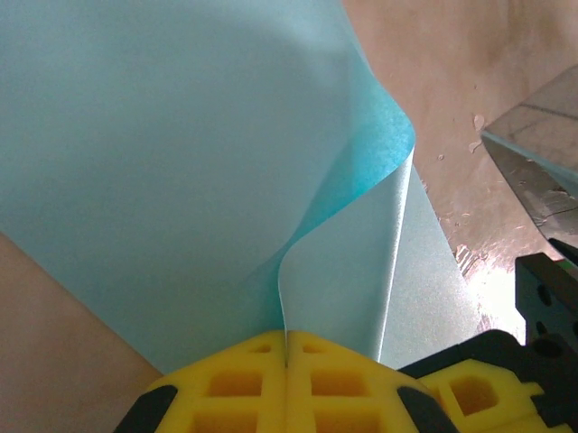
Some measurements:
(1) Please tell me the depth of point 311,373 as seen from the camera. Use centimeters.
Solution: Estimated at 7cm.
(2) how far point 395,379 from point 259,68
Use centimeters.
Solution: About 8cm, straight-line.
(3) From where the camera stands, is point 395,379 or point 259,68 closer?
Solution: It looks like point 395,379 is nearer.
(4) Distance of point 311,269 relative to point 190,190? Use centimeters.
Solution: The distance is about 4cm.
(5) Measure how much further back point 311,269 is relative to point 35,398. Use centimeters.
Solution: Just about 4cm.
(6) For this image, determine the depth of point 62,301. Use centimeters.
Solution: Somewhere near 7cm.
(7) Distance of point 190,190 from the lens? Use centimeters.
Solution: About 8cm from the camera.
